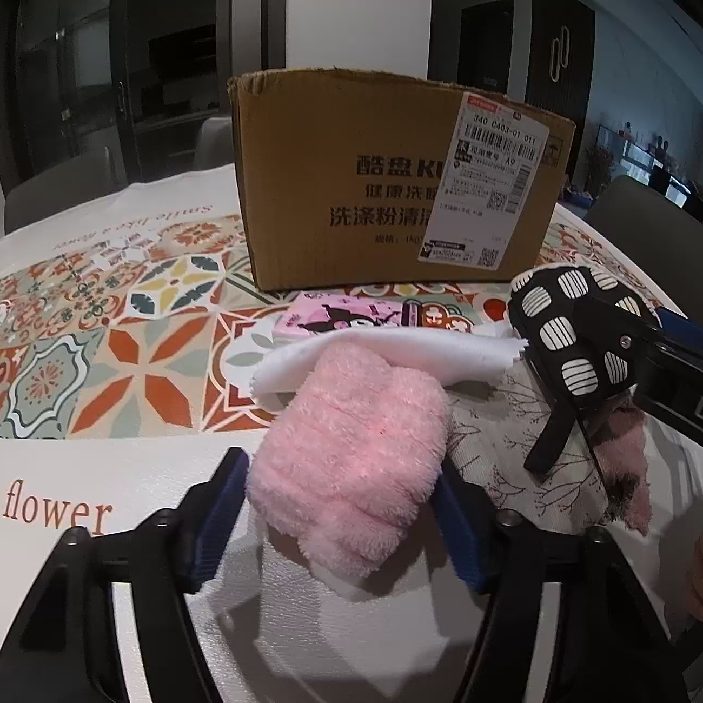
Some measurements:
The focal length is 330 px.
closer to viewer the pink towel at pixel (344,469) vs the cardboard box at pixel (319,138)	pink towel
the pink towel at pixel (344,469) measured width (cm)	5.1
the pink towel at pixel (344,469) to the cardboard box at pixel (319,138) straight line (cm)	16.8
